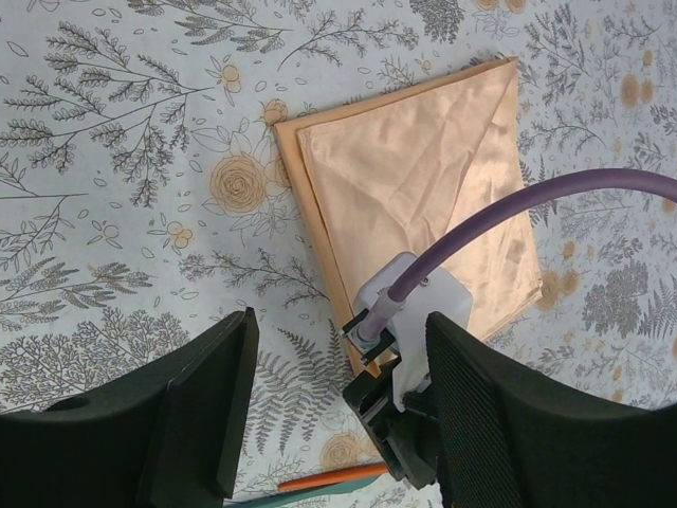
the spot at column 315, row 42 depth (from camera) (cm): 32.6
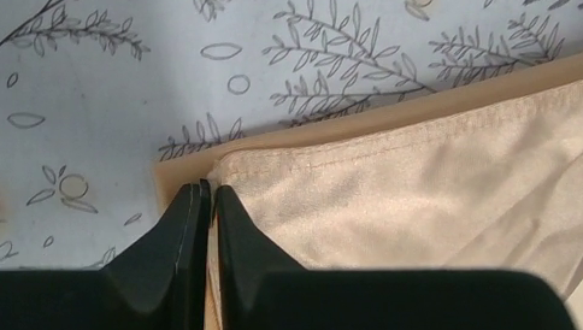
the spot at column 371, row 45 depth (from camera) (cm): 15.9
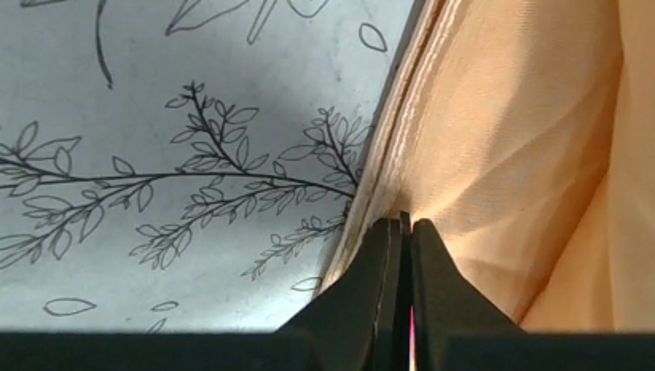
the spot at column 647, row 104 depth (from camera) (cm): 13.9
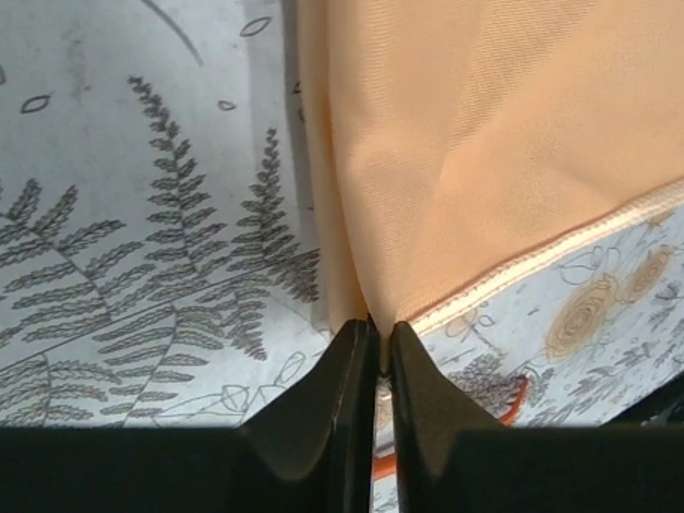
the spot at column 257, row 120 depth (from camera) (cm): 12.2
